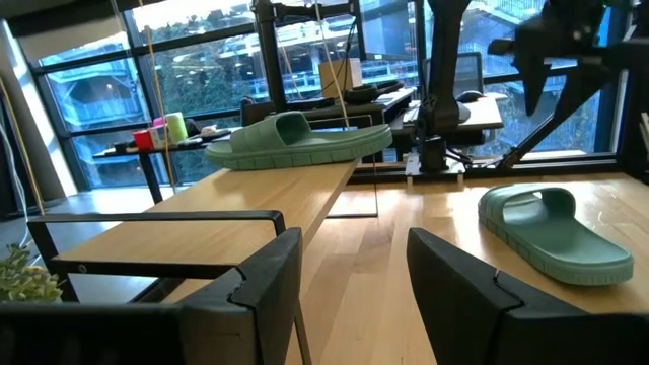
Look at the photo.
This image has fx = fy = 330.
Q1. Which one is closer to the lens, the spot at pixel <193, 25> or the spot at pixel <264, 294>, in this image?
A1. the spot at pixel <264, 294>

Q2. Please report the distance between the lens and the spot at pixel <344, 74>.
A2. approx. 1.38 meters

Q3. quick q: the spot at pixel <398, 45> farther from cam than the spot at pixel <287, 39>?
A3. no

